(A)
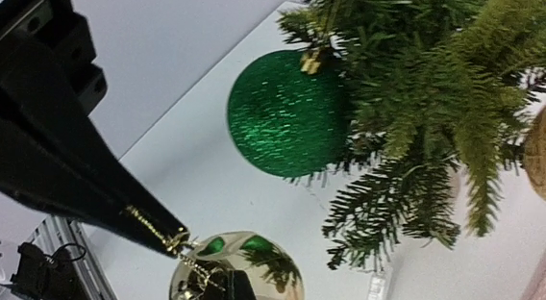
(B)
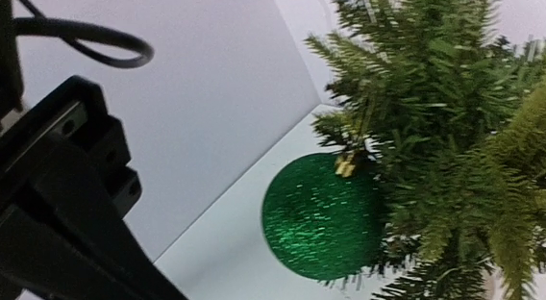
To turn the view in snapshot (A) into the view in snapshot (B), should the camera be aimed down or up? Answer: up
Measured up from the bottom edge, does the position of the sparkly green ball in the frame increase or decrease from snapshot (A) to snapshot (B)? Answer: decrease
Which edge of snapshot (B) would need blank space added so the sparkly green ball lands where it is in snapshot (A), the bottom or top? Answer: bottom
